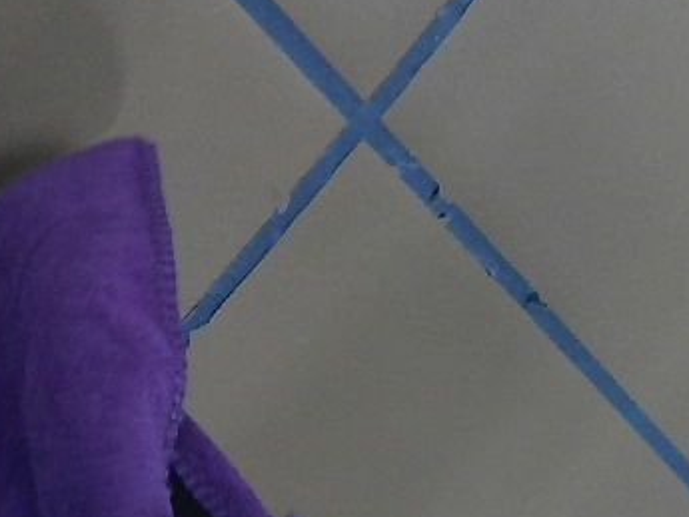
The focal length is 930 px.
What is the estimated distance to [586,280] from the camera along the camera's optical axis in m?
0.45

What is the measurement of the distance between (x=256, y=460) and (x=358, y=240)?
3.94 inches

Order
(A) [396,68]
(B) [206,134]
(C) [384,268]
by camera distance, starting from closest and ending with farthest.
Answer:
1. (B) [206,134]
2. (A) [396,68]
3. (C) [384,268]

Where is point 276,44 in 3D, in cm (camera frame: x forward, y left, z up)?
(33.0, 2.4, 7.7)

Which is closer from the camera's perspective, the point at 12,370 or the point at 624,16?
the point at 12,370

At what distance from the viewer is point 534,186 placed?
1.363 ft

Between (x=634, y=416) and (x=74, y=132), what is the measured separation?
13.09 inches

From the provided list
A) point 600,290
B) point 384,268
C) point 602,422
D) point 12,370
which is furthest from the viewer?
point 602,422

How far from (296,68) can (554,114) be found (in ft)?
0.42

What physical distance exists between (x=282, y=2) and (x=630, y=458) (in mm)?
317

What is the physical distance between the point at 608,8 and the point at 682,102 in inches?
2.69

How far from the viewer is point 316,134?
0.35 metres

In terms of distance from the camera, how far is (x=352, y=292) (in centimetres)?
38.4

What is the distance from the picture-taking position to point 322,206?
36.3cm

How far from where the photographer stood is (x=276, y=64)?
0.33 meters

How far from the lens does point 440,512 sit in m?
0.45

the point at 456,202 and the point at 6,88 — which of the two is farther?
the point at 456,202

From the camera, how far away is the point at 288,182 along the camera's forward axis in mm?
351

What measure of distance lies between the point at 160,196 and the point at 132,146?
19mm

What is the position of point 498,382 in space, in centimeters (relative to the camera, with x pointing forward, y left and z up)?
(44.4, -7.0, -5.7)

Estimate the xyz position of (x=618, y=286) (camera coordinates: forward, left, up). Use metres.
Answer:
(0.464, -0.129, -0.013)

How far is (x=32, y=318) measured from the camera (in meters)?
0.26

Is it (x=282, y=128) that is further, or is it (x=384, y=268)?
(x=384, y=268)
